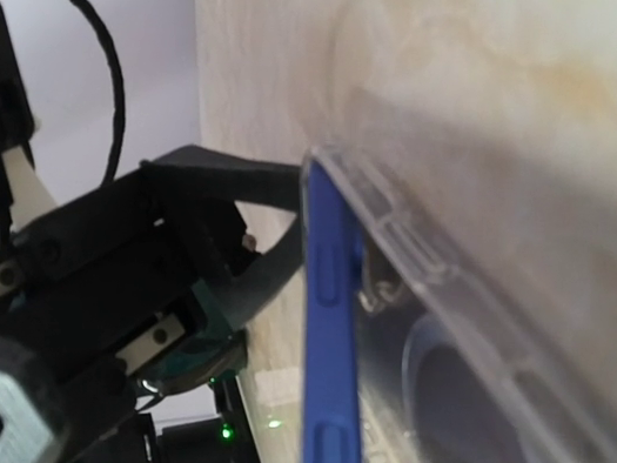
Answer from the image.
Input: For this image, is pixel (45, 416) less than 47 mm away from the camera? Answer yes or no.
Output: no
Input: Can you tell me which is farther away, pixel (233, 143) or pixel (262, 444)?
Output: pixel (262, 444)
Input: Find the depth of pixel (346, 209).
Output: 120 mm
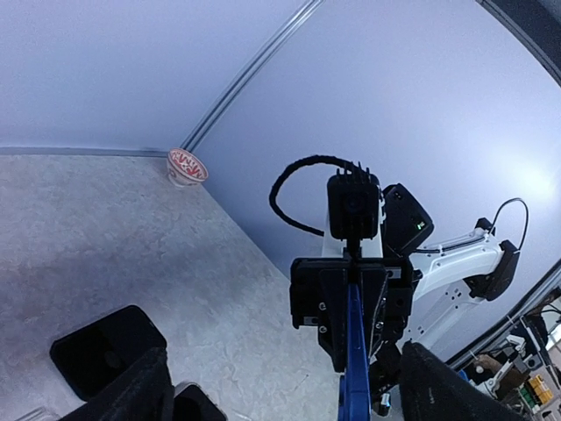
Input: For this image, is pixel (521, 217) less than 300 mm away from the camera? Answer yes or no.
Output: no
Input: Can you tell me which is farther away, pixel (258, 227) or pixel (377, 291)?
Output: pixel (258, 227)
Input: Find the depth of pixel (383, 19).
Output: 703 mm
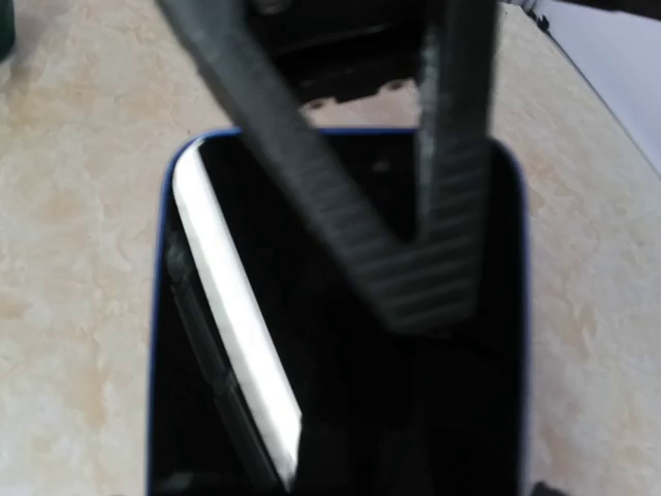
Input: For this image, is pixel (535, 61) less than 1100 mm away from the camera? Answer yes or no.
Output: yes
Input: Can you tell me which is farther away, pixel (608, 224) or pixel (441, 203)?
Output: pixel (608, 224)
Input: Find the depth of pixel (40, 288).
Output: 267 mm
